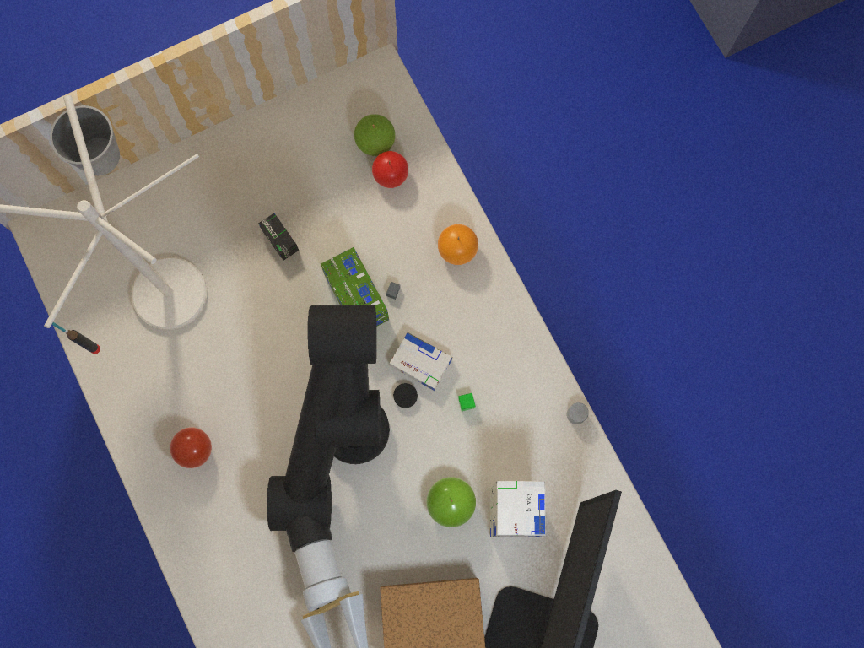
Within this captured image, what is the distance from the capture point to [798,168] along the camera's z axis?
8.226ft

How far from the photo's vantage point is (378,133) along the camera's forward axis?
1808 mm

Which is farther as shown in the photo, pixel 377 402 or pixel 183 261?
pixel 183 261

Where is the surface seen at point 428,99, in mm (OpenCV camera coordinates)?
(-9, -541, 2543)

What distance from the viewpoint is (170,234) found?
1.836 m

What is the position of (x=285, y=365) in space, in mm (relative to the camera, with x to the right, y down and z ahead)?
(-248, 71, 1787)

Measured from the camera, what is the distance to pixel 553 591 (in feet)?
5.604

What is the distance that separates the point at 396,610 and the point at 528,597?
8.94 inches

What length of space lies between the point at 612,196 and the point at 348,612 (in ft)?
4.251

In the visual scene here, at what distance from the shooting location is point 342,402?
154.7 centimetres

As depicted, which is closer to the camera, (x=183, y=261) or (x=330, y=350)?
(x=330, y=350)

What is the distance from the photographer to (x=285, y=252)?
1.797m

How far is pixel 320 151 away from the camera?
1.870 metres

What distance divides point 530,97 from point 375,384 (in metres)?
1.057

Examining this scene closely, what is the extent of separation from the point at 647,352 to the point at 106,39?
1.505 meters

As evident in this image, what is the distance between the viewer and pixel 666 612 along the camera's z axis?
5.582ft

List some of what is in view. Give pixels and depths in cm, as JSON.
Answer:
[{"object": "ball", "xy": [191, 447], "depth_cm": 169.1}, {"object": "cap", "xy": [405, 395], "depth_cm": 176.3}]

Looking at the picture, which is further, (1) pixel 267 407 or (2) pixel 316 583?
(1) pixel 267 407
